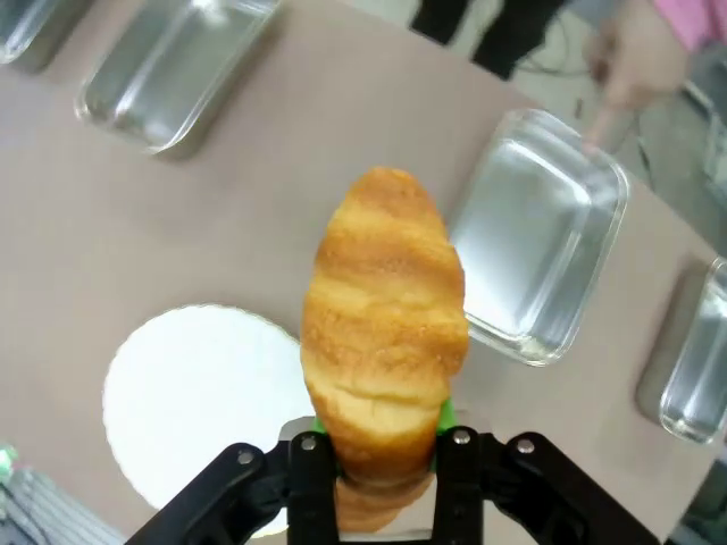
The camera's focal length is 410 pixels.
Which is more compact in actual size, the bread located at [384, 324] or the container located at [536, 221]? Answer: The bread
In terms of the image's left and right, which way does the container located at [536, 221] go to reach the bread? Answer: Left
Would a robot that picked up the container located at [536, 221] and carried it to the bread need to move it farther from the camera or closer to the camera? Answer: Closer
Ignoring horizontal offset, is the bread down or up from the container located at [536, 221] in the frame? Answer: Down
